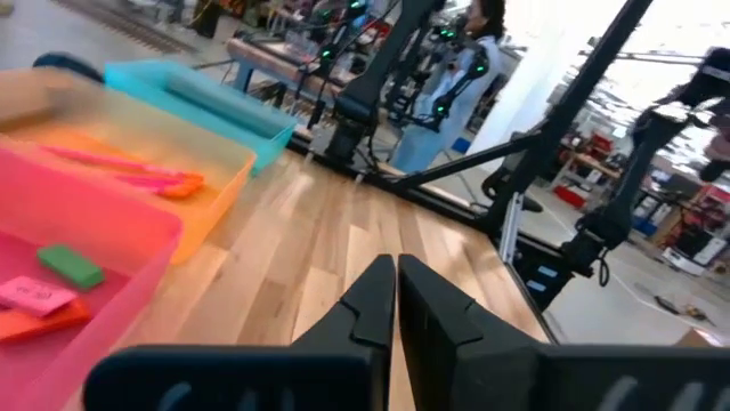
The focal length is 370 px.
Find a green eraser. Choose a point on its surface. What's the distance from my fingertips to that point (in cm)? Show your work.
Where the fingertips would meet: pixel (401, 273), depth ~ 11.0 cm
Green eraser: pixel (70, 265), depth ~ 28.3 cm
Ahead = object depth - fingertip depth = 28.3 - 11.0 = 17.3 cm
Right of the fingertips ~ -24.0 cm
Down from the fingertips ~ 2.5 cm
Straight-line distance = sqrt(ahead**2 + right**2 + down**2) = sqrt(17.3**2 + (-24.0)**2 + 2.5**2) = 29.7 cm
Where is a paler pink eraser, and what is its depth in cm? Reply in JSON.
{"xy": [33, 293], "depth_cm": 24.4}
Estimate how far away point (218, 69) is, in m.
4.14
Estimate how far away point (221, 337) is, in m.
0.30
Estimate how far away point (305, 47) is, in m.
2.21
